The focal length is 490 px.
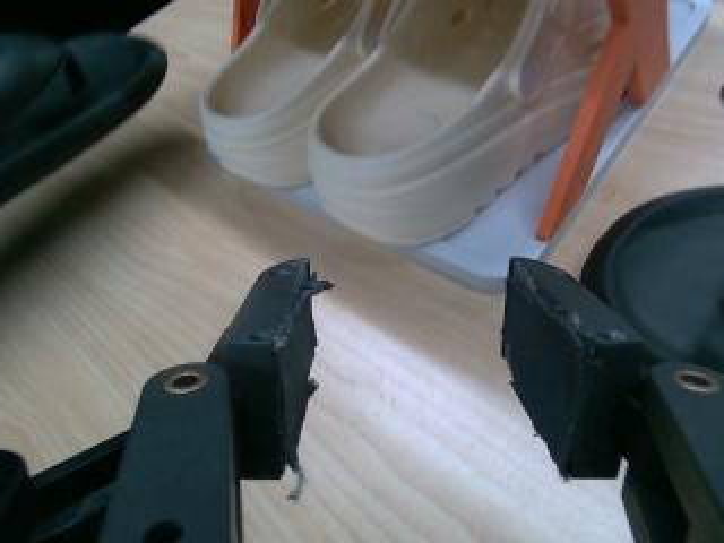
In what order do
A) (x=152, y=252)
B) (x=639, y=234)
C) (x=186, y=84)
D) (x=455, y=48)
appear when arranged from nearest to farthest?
1. (x=639, y=234)
2. (x=455, y=48)
3. (x=152, y=252)
4. (x=186, y=84)

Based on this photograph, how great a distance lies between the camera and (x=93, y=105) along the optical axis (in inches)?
11.14

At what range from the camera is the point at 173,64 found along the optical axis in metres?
0.45

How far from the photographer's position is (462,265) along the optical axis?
8.97 inches

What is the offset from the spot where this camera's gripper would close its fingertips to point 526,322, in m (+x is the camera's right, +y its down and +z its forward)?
(0.020, 0.003, -0.021)

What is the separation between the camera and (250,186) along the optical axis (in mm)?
318

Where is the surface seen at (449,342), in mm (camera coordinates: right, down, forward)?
(39, 32, 220)

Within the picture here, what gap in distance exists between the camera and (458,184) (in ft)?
0.72

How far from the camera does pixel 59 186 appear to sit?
37.4 cm

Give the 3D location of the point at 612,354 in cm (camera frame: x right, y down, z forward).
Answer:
(3.6, 1.2, 7.0)

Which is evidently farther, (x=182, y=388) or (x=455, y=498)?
(x=455, y=498)

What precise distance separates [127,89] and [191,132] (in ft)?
0.27

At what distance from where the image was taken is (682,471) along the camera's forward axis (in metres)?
0.06

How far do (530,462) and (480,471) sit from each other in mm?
19

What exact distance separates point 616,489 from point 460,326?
0.284 feet

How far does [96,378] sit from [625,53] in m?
0.29

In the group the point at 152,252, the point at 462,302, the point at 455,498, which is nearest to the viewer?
the point at 455,498

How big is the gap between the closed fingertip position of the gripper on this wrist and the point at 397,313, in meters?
0.12

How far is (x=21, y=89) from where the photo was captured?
25.3 centimetres

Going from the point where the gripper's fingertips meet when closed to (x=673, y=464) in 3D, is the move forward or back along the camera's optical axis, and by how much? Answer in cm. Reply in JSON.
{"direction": "back", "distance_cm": 5.4}

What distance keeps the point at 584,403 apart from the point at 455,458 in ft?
0.42

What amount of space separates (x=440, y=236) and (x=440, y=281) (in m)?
0.02

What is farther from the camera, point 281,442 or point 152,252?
point 152,252

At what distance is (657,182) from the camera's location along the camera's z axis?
0.24 metres

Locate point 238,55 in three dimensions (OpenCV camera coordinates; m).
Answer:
(-0.073, -0.129, 0.293)

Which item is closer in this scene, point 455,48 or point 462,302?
point 462,302

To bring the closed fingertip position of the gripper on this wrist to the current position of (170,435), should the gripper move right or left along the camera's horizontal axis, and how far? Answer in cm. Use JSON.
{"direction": "left", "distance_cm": 3.4}
